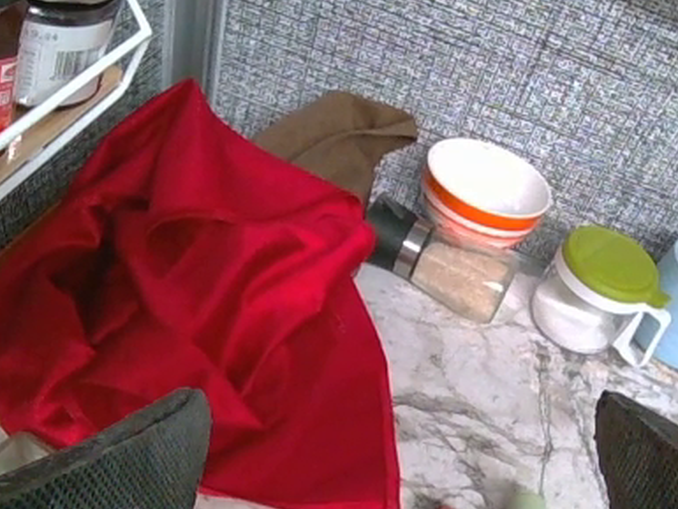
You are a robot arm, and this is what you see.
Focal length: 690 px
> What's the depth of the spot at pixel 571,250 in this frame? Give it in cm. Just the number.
54.9
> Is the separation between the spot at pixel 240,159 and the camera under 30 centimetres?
No.
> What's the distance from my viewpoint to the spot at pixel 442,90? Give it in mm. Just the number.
639
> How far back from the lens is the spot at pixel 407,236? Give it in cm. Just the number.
56.8
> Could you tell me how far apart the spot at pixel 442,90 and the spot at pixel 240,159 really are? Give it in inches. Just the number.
8.5
